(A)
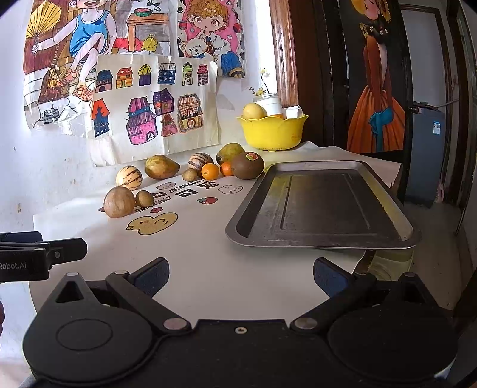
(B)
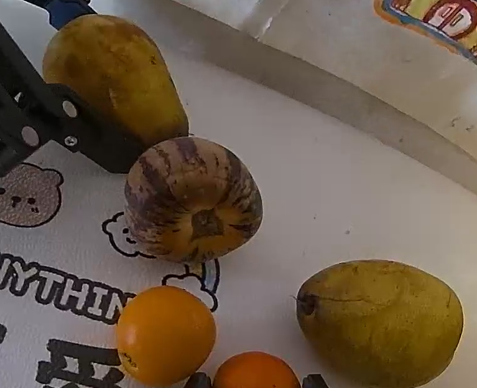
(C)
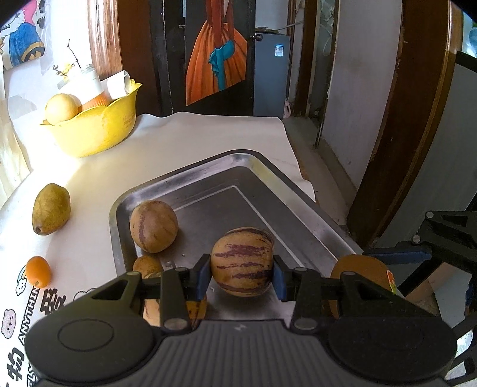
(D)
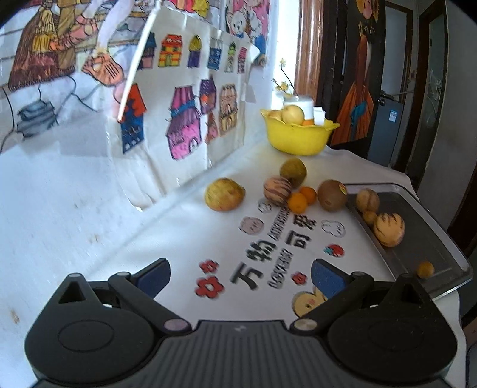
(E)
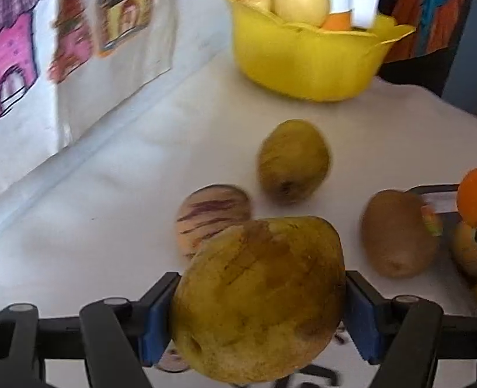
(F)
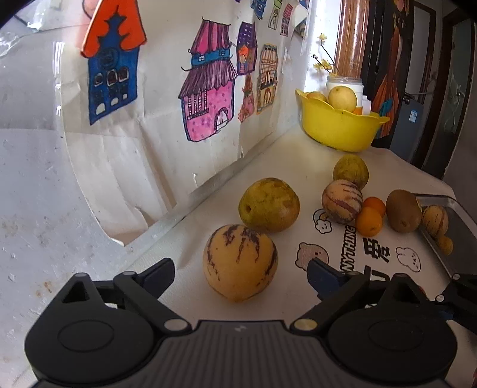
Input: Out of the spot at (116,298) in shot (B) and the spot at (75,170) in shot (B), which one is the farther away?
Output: That would be the spot at (75,170) in shot (B).
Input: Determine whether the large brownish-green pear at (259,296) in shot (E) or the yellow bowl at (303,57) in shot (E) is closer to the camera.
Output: The closer one is the large brownish-green pear.
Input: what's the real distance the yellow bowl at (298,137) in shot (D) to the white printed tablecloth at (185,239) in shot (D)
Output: Estimated: 37.7 cm.
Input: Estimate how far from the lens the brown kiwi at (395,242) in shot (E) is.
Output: It's about 24.8 cm away.
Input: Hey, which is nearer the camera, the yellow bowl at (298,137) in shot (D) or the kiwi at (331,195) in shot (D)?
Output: Should be the kiwi.
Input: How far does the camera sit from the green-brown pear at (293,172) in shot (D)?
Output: Estimated at 39.8 cm.
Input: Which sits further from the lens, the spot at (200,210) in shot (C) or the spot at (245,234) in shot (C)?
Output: The spot at (200,210) in shot (C) is farther.
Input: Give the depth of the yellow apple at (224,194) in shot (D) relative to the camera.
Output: Looks like 31.7 cm.
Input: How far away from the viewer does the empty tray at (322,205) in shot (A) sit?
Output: 27.9 cm.
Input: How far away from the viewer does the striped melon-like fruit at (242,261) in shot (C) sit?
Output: Approximately 13.4 cm.
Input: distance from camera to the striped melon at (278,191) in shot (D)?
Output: Approximately 34.6 cm.
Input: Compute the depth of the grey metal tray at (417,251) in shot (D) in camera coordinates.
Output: Around 27.8 cm.
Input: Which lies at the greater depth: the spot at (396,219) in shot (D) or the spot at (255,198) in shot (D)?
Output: That would be the spot at (255,198) in shot (D).
